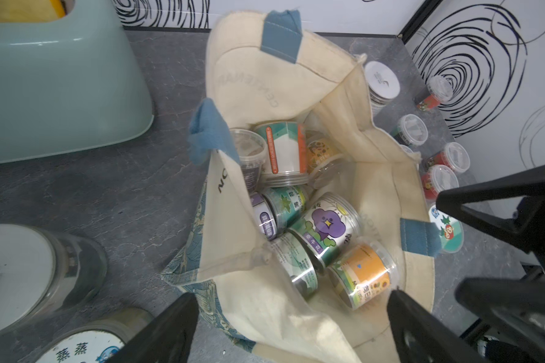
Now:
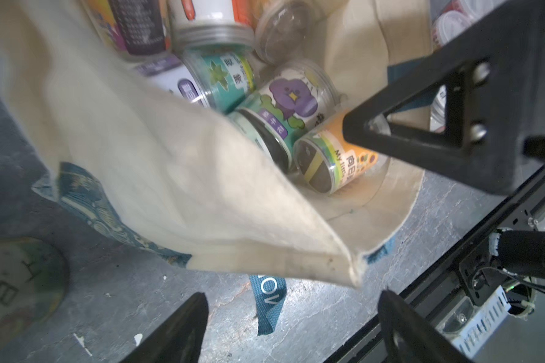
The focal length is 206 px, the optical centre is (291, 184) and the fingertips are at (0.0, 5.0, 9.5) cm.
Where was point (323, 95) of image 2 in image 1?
[350, 222]
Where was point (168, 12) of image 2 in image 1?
[261, 169]
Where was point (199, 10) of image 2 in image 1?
[281, 169]
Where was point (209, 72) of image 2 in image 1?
[280, 202]
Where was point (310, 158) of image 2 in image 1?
[336, 282]
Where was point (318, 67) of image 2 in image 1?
[347, 202]
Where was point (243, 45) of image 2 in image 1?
[301, 184]
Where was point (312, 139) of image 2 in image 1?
[336, 271]
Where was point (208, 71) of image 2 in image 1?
[280, 201]
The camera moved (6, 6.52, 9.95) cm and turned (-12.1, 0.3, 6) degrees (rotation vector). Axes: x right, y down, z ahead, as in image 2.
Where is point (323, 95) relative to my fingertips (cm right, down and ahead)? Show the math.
In image 1: (350, 222)
Lens distortion: small, but non-square pixels can throw off triangulation
Depth by eye: about 19.1 cm
Right of the camera: about 2.9 cm
Down from the camera: about -7.8 cm
Offset = (right, down, depth) - fingertips = (2.9, -7.8, 19.1) - (0.0, 5.0, 9.5) = (2.9, -12.8, 9.6) cm
Would closing now pinch that exact spot? no
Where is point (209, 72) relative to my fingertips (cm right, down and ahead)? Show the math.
In image 1: (280, 202)
Lens distortion: small, but non-square pixels can throw off triangulation
Depth by eye: about 19.2 cm
Right of the camera: about -7.7 cm
Down from the camera: about -9.9 cm
Offset = (right, down, depth) - fingertips = (-7.7, -9.9, 19.2) - (0.0, 5.0, 9.5) = (-7.7, -14.9, 9.7) cm
Would closing now pinch that exact spot? no
